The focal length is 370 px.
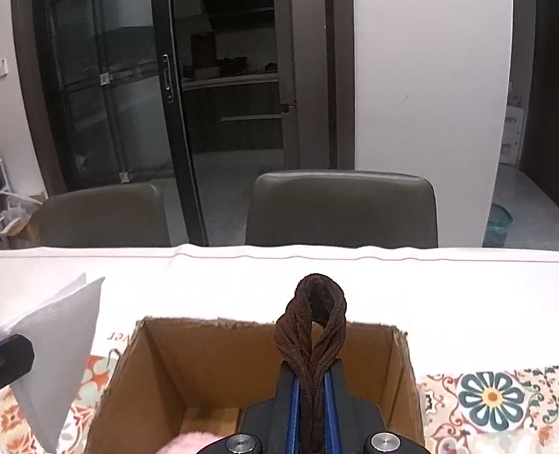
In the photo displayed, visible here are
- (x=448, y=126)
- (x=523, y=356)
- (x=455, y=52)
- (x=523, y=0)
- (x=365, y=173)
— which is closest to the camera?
(x=523, y=356)

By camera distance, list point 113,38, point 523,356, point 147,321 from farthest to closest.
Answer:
point 113,38, point 523,356, point 147,321

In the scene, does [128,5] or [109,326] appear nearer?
[109,326]

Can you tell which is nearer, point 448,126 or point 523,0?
point 448,126

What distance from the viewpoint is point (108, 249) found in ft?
2.526

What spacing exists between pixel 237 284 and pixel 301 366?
0.516 m

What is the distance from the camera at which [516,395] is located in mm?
356

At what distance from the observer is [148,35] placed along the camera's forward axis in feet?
4.637

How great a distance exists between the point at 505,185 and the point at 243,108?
249.2cm

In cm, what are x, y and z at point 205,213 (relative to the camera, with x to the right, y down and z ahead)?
(-51.0, -9.9, 254.3)

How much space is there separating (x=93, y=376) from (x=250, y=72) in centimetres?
329.4

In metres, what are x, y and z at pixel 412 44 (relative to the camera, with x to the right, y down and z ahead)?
(0.458, -0.679, 1.168)

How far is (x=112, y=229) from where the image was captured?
2.564ft

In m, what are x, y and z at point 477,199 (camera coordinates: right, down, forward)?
(0.831, -0.138, 1.410)

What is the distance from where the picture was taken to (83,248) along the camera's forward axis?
2.589 ft

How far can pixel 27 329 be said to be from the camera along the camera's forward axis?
0.148 m

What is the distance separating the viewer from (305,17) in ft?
4.497

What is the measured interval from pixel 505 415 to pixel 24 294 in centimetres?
87.8

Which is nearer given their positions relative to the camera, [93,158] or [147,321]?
[147,321]

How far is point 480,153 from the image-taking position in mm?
1313

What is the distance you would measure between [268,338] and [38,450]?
35.8 centimetres

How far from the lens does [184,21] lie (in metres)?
3.254

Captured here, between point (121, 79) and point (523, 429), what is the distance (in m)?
1.831
